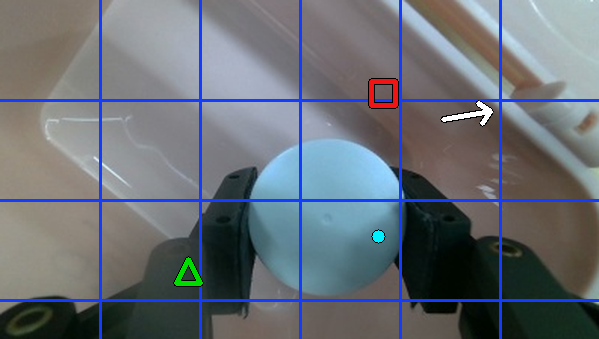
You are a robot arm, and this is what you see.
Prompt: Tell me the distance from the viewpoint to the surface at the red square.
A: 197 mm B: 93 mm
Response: A

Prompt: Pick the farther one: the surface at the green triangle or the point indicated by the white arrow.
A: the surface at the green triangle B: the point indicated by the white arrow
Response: B

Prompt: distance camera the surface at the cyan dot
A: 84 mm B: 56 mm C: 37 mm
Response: A

